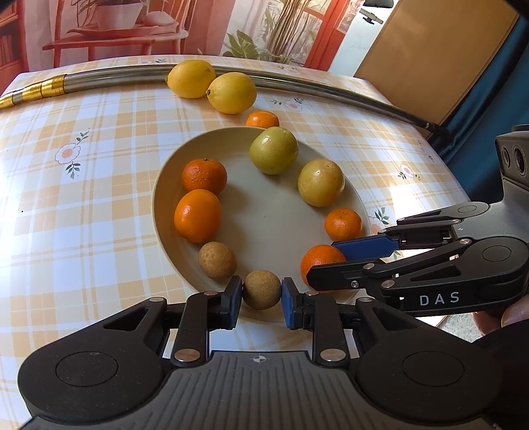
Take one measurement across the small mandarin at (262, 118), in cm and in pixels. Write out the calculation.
True size ≈ 3.7 cm
Opposite edges: (247, 117), (279, 121)
Apparent size = √((279 − 247)² + (121 − 117)²) = 32 px
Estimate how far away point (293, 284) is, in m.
0.132
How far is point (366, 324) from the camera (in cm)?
7.6
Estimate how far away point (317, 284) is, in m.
0.164
